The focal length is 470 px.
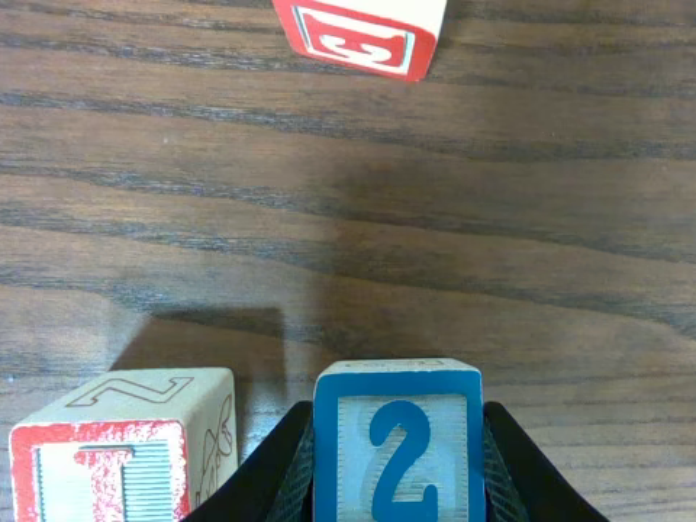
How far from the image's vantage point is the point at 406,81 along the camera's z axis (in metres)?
0.108

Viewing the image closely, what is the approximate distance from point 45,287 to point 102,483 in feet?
0.168

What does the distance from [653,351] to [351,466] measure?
83 mm

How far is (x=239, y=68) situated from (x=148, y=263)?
49 millimetres

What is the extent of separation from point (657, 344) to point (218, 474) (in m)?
0.107

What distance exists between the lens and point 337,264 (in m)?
0.112

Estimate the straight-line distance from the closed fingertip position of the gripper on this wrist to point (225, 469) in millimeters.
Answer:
39

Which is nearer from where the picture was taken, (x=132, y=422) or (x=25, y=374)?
(x=132, y=422)

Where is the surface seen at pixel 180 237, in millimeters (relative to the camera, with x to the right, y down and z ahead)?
(-38, -6, 113)

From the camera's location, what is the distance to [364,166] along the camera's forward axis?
0.110 m

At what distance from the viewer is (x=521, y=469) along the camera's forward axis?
0.065m

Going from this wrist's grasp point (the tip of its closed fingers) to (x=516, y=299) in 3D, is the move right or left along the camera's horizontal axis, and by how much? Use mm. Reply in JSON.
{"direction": "right", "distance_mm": 32}

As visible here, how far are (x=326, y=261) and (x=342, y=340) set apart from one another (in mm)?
19

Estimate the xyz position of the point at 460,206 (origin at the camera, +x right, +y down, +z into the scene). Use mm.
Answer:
(27, -13, 110)

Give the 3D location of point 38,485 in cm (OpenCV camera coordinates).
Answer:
(-5.3, 3.9, 8.6)

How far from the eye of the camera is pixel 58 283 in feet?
0.377

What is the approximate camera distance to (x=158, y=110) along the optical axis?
11.1 centimetres

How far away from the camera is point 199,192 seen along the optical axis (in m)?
0.112

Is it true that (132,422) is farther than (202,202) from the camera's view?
No

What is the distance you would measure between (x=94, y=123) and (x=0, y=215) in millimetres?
30

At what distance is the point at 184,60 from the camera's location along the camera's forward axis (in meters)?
0.110

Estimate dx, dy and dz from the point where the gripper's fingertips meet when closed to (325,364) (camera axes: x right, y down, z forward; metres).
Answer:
(-0.014, -0.009, 0.019)

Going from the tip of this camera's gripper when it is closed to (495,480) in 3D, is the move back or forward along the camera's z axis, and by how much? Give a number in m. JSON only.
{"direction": "back", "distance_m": 0.020}

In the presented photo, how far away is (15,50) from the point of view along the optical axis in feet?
0.366

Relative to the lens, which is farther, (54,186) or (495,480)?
(54,186)
